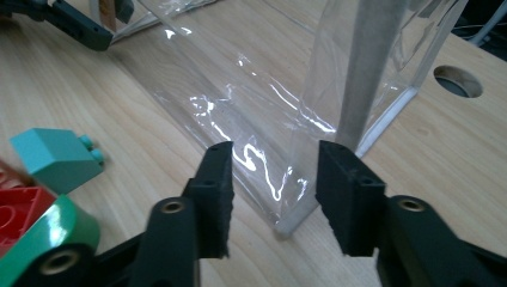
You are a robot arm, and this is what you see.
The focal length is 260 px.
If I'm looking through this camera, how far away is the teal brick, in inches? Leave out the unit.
5.8
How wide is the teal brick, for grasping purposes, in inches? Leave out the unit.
1.7
